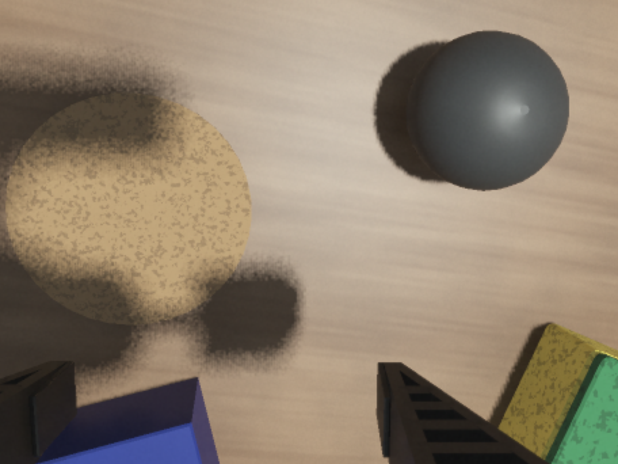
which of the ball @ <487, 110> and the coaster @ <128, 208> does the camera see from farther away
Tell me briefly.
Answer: The coaster is further away.
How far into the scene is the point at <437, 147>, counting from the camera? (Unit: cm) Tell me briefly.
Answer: Its depth is about 18.4 centimeters.
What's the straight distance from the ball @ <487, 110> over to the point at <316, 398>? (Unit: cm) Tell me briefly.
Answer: Straight line: 13.9 centimeters.
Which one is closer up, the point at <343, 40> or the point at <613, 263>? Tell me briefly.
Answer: Pretty sure it's the point at <343, 40>.
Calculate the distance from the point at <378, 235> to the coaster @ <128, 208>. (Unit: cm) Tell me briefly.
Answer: I get 9.9 centimeters.
